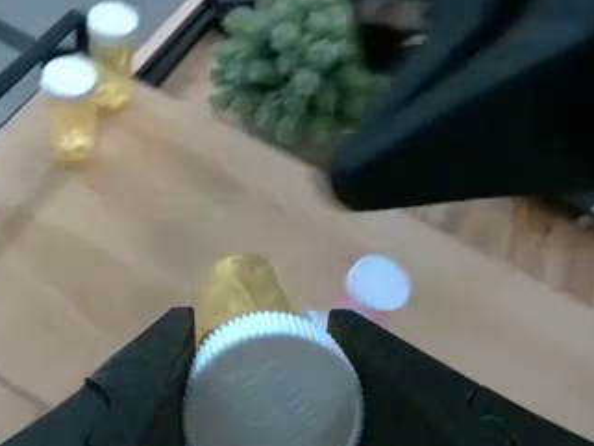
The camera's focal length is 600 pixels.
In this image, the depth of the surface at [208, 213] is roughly 32.8 centimetres.
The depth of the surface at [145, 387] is 7.1 centimetres.
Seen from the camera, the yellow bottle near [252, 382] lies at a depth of 8.2 centimetres.
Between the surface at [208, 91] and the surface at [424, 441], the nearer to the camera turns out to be the surface at [424, 441].
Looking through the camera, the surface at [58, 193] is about 31.1 centimetres away.
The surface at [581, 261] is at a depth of 58.0 centimetres.
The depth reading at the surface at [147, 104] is 36.0 centimetres.
